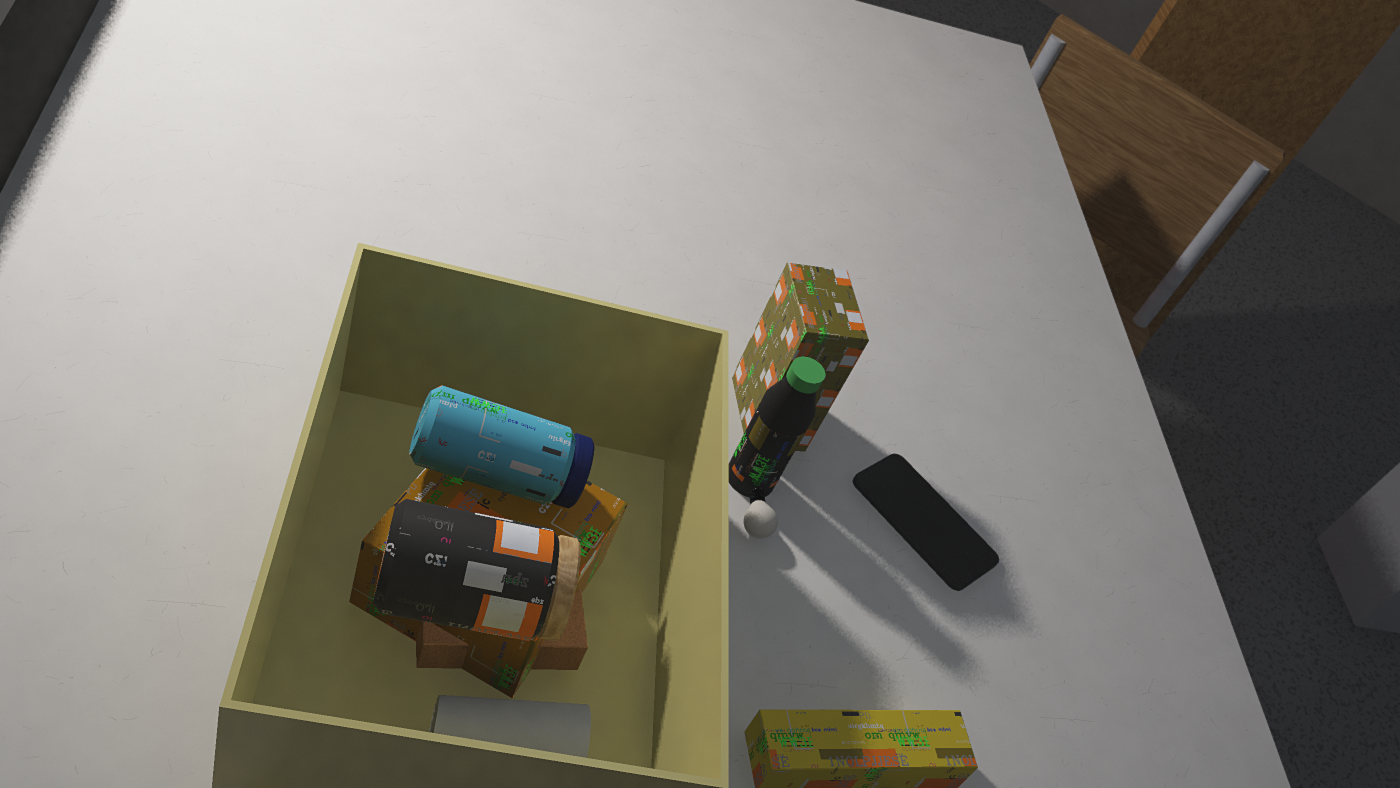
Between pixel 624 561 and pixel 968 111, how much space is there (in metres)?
0.953

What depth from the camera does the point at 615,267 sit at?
1.336 metres

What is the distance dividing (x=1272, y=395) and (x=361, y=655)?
268.0cm

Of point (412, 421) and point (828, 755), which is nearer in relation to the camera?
point (828, 755)

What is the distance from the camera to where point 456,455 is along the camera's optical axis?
94.0cm

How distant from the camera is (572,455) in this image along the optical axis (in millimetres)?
968

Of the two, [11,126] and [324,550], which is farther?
[11,126]

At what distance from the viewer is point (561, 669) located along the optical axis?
39.50 inches

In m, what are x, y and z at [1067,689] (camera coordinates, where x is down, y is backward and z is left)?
(0.260, -1.150, -0.323)

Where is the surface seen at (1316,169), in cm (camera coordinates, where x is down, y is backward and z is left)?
(-67.7, -393.8, -185.8)

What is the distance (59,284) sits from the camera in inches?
43.52

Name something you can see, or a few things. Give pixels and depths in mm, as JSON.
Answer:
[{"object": "jar", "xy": [477, 572], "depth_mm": 856}, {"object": "phone", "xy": [926, 521], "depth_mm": 1221}]

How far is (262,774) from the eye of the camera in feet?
2.586

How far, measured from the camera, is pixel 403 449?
1.097m

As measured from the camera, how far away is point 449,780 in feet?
2.593

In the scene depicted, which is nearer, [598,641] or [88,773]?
[88,773]

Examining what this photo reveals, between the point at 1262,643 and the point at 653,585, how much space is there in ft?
6.129

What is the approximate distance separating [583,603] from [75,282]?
51.5cm
